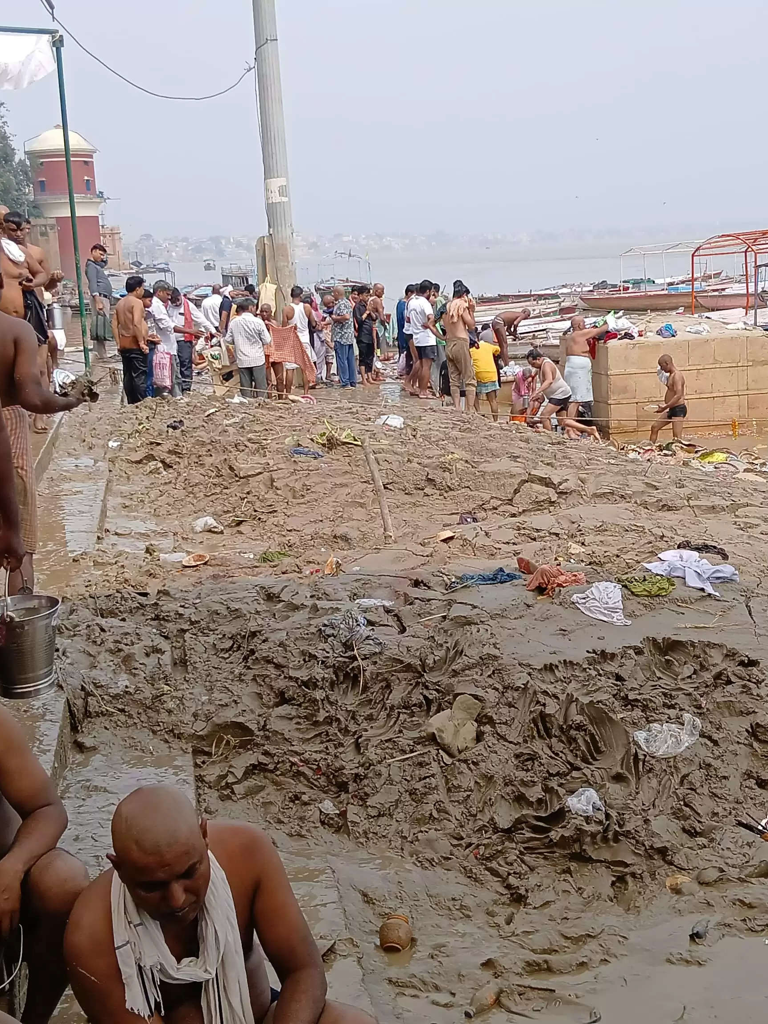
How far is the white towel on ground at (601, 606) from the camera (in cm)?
648.8
